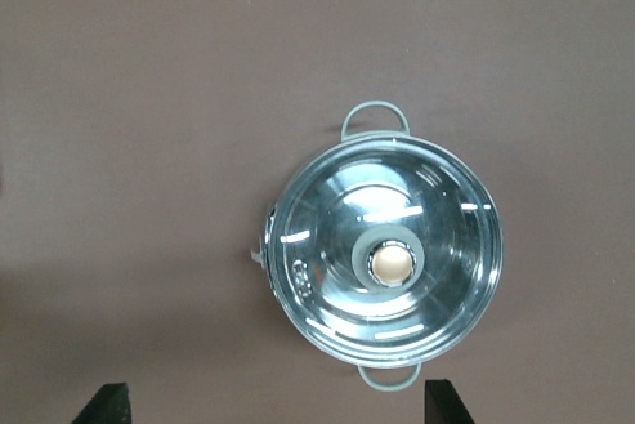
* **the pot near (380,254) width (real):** 9.7 inches.
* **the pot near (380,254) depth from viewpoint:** 18.4 inches.
